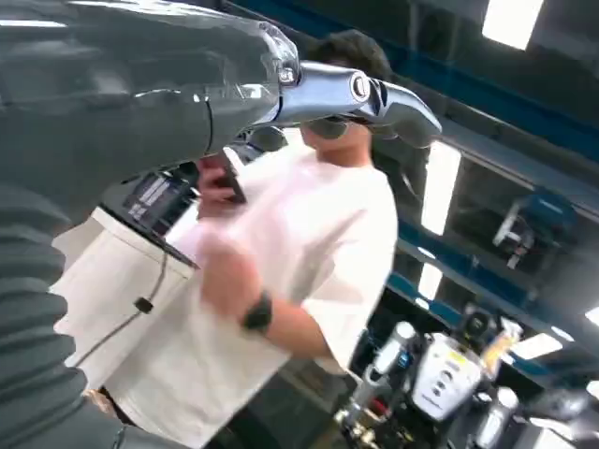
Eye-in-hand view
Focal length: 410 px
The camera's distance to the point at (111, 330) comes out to 0.614m.
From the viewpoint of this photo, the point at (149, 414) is 0.688m away.
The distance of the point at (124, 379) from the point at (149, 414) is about 0.073m.
